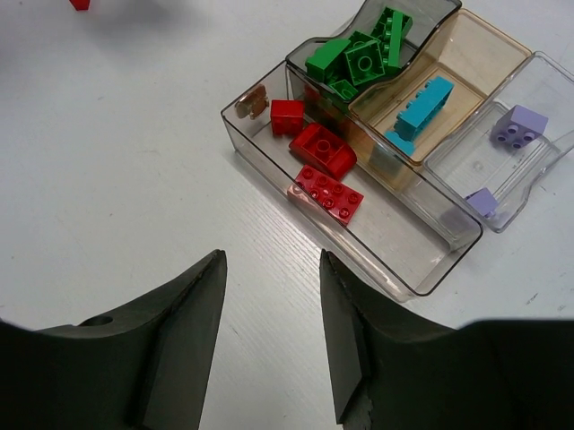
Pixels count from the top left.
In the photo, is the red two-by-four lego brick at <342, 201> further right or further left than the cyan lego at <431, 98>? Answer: left
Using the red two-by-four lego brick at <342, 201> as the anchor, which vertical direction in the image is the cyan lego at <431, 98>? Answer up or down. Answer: up
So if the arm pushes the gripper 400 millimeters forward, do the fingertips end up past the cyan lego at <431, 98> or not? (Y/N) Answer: Y
